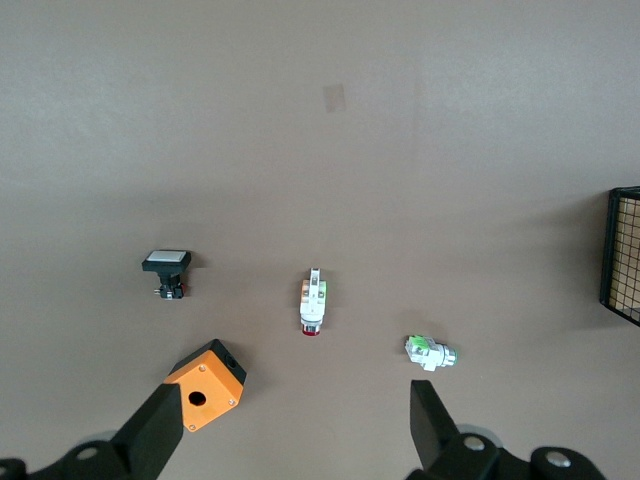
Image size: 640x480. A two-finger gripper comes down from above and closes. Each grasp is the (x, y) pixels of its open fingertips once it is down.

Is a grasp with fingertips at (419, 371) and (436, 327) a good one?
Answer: Yes

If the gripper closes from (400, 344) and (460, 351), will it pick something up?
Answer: Yes

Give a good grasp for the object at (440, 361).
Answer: [[421, 371], [434, 326]]

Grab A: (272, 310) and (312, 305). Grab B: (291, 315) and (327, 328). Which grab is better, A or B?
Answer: B

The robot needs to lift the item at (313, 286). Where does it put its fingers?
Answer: [[293, 298], [331, 302]]

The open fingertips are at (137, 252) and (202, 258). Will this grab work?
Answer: Yes

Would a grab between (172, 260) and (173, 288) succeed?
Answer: No

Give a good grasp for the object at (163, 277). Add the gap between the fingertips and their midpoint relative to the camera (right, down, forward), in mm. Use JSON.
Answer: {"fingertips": [[166, 305], [171, 241]], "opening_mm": 88, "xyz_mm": [-195, 38, 490]}

